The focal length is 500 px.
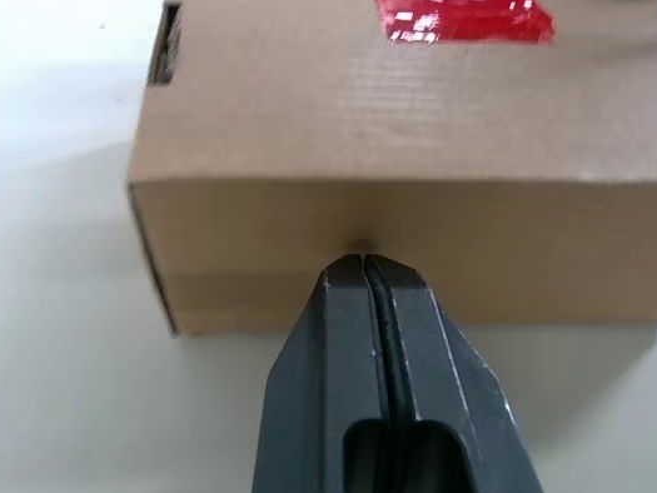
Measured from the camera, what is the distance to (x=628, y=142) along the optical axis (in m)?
0.091

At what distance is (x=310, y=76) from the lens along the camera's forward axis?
99mm

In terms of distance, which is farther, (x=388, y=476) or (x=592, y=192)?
(x=592, y=192)

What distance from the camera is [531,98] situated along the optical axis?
3.92 inches

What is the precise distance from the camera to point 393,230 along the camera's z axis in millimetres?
93

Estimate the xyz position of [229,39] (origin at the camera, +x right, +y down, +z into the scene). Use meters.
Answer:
(-0.022, -0.045, 0.107)

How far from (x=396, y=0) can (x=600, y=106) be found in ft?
0.181

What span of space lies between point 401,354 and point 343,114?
0.049 meters

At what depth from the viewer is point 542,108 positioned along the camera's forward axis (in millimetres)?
97

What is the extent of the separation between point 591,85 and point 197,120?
0.083 meters

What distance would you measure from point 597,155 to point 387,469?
6.6 centimetres

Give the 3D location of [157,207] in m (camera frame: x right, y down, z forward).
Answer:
(-0.029, -0.007, 0.083)

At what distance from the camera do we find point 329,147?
0.280 ft

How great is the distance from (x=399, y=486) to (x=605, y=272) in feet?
0.233

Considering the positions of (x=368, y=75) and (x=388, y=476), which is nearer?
(x=388, y=476)

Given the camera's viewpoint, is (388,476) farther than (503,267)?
No

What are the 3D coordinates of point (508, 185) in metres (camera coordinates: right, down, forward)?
(0.031, -0.010, 0.085)

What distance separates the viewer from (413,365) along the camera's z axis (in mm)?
61

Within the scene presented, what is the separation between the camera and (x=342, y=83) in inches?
3.87

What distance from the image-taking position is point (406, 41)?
111mm
